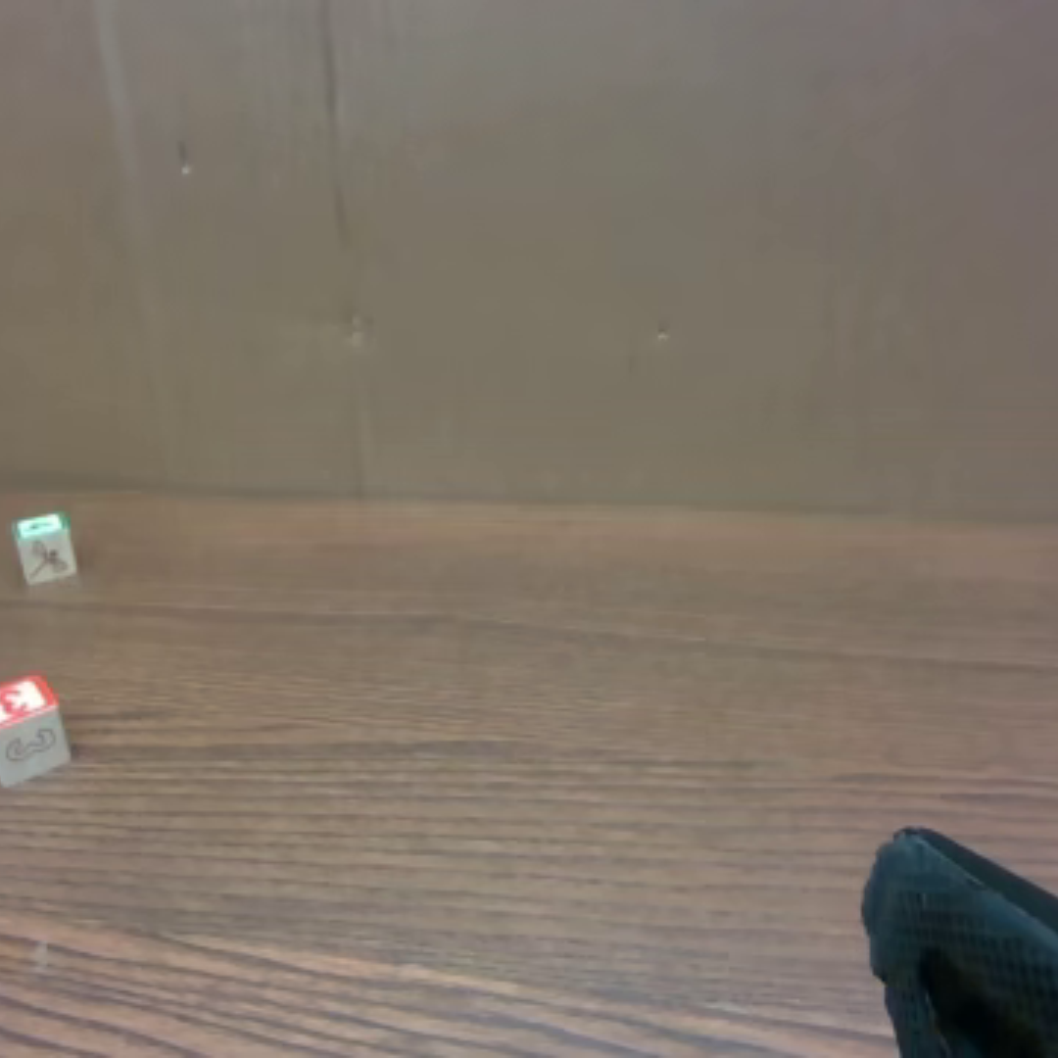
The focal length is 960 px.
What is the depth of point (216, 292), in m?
0.621
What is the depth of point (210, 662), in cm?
47.7
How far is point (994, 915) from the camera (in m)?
0.077
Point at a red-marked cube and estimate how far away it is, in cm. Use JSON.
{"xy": [16, 727], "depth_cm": 39.2}
